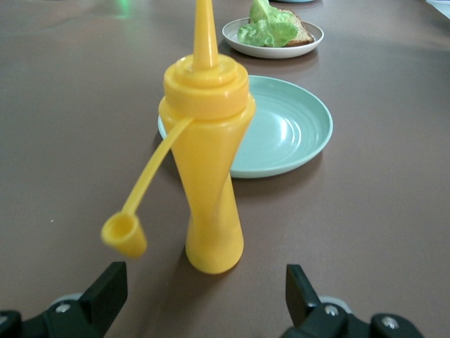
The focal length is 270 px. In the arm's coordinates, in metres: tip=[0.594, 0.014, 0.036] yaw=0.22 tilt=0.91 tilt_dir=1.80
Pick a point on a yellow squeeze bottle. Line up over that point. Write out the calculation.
Yellow squeeze bottle: pixel (208, 98)
Where the gripper would land: (212, 295)
Error right in the picture ≈ 0.006 m
Error up in the picture ≈ 0.020 m
Picture right, in the arm's axes = (cos(yaw), sin(yaw)) = (cos(0.22), sin(0.22)) = (0.976, 0.218)
Picture up, in the arm's axes = (-sin(yaw), cos(yaw)) = (-0.218, 0.976)
Move = error right · picture right + error up · picture up = 0.006 · (0.976, 0.218) + 0.020 · (-0.218, 0.976) = (0.001, 0.021) m
New position = tip + move = (0.594, 0.014) + (0.001, 0.021) = (0.595, 0.035) m
Distance to move = √(0.001² + 0.021²) = 0.021 m
Lined up before the move (within 0.02 m)? 0.021 ≥ 0.02, so no
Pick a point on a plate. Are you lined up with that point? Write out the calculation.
Plate: pixel (290, 130)
Where the gripper would land: (212, 295)
Error right in the picture ≈ 0.089 m
Error up in the picture ≈ 0.191 m
Picture right, in the arm's axes = (cos(yaw), sin(yaw)) = (cos(0.22), sin(0.22)) = (0.976, 0.218)
Picture up, in the arm's axes = (-sin(yaw), cos(yaw)) = (-0.218, 0.976)
Move = error right · picture right + error up · picture up = 0.089 · (0.976, 0.218) + 0.191 · (-0.218, 0.976) = (0.045, 0.206) m
New position = tip + move = (0.594, 0.014) + (0.045, 0.206) = (0.639, 0.220) m
Distance to move = √(0.045² + 0.206²) = 0.211 m
Lined up (within 0.02 m)? 0.211 ≥ 0.02, so no
